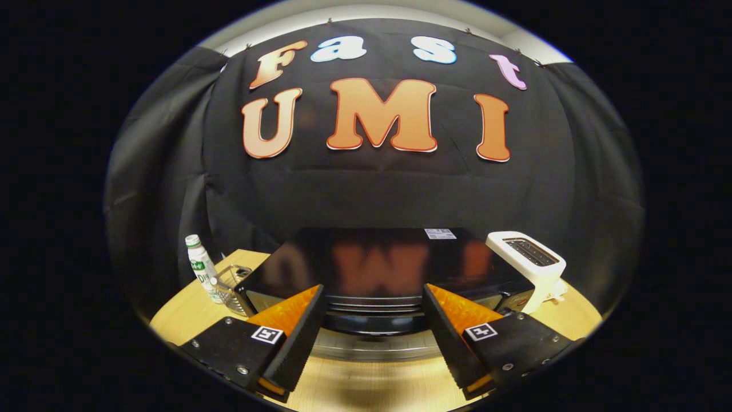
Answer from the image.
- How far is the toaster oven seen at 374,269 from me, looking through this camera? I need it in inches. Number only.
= 7.5
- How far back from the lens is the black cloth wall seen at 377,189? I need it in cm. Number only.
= 57.8
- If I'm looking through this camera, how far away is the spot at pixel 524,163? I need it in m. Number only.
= 0.508
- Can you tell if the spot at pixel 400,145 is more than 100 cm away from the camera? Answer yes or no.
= no
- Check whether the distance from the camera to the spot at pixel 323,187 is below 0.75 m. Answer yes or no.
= yes
